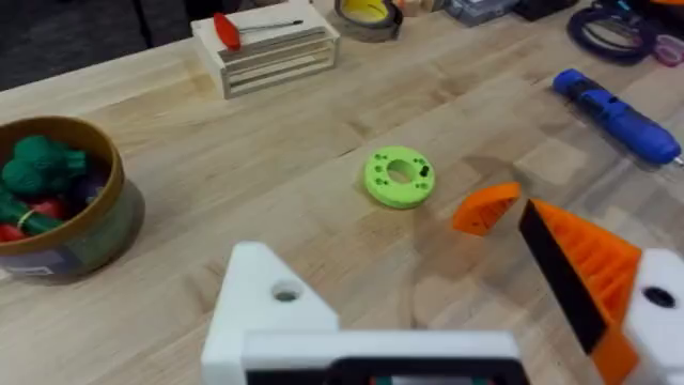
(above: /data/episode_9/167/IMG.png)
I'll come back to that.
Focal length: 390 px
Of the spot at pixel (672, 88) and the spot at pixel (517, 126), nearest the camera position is the spot at pixel (517, 126).
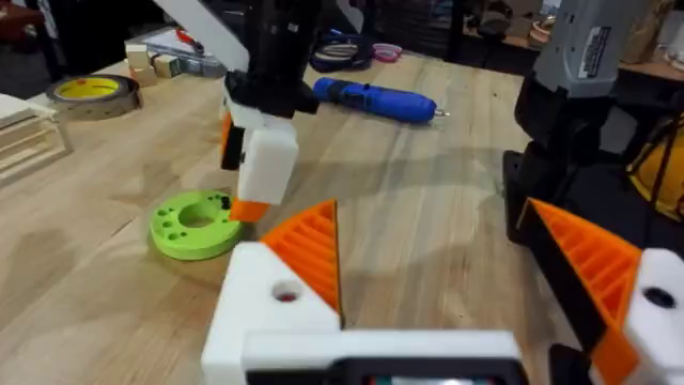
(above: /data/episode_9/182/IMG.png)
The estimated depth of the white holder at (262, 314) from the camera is 0.123 meters.
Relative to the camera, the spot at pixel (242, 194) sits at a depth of 0.281 meters.
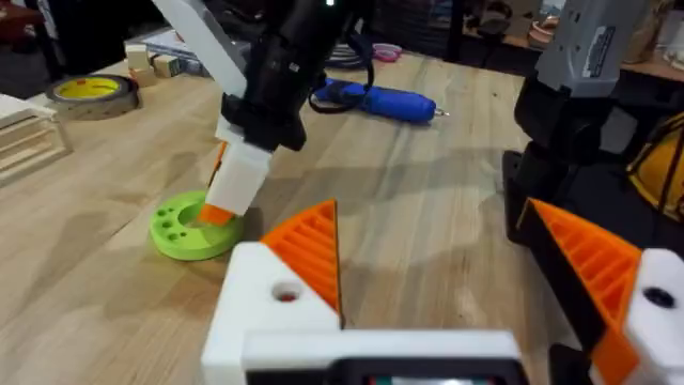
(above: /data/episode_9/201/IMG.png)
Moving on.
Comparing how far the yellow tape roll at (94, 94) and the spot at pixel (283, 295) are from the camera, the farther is the yellow tape roll at (94, 94).
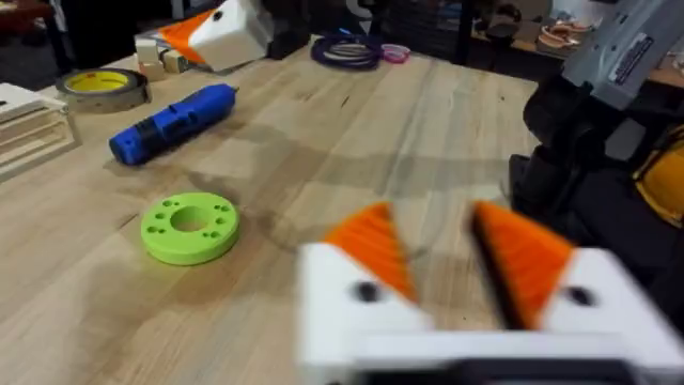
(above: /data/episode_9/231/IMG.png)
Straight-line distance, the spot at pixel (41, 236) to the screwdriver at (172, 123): 0.190 meters.
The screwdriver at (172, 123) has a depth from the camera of 0.483 meters.
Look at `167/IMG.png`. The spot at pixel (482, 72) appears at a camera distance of 0.648 meters.
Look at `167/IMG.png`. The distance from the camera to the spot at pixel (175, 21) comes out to 2.040 meters.
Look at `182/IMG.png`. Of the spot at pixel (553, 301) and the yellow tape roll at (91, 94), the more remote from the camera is the yellow tape roll at (91, 94).
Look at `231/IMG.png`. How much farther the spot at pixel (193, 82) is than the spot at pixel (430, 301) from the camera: 0.315 meters.
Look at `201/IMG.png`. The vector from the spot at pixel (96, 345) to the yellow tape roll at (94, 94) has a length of 0.434 meters.
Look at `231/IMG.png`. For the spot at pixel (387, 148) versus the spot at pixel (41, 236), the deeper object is the spot at pixel (387, 148).
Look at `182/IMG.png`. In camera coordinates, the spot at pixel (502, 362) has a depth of 0.097 meters.
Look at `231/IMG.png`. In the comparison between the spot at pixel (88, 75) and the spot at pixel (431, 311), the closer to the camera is the spot at pixel (431, 311).
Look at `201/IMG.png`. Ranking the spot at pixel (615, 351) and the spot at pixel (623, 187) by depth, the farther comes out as the spot at pixel (623, 187).
